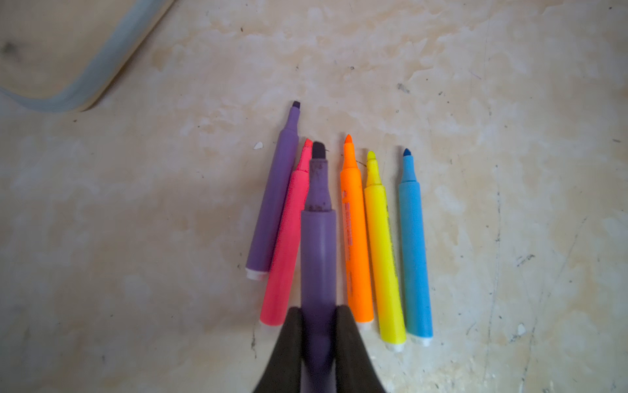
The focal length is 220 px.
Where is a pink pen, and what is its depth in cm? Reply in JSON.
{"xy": [288, 238], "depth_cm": 14.4}
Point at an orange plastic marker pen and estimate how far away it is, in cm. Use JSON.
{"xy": [354, 221], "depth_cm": 14.8}
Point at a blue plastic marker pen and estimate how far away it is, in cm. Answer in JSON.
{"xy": [413, 239], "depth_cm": 14.8}
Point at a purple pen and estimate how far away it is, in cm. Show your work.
Pixel: (267, 227)
Opposite edges: (254, 279), (297, 101)
Size in the image = √((297 − 254)² + (279 − 101)²) = 183 px
Real size ≈ 12.1 cm
Depth = focal length × real size ÷ size in the image = 220 × 12.1 ÷ 183 = 14.5 cm
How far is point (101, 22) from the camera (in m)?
0.148
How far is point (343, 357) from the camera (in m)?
0.068
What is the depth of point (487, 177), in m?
0.171
